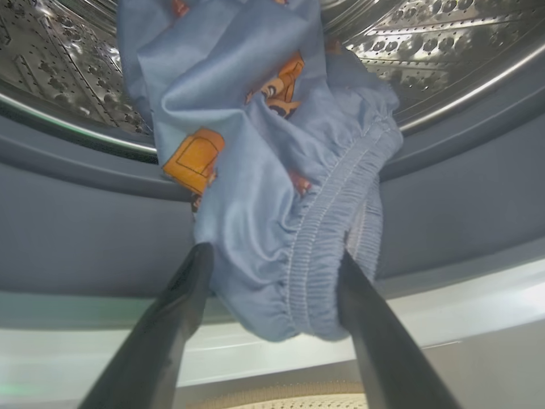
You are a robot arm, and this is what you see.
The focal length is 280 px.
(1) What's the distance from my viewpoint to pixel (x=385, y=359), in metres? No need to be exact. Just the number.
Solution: 0.06
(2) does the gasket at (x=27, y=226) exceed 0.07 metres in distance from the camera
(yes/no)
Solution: yes
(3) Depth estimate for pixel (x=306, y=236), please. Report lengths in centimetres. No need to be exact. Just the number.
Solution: 9
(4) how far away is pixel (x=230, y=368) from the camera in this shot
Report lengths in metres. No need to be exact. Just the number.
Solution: 0.18
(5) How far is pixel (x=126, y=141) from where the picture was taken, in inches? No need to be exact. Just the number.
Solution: 6
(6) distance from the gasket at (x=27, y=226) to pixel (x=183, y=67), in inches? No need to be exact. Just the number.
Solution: 3
